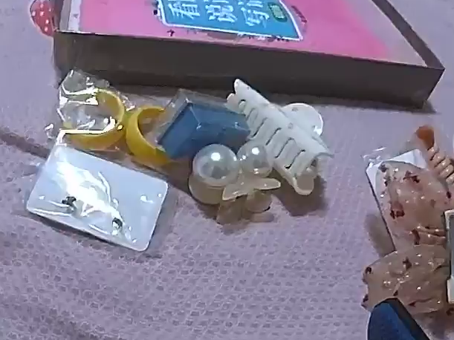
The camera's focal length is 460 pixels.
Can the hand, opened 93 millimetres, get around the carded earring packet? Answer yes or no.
yes
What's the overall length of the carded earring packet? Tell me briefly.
It measures roughly 66 millimetres.
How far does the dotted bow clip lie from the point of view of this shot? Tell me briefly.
Estimated at 203 millimetres.
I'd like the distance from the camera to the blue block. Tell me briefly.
231 millimetres, roughly.
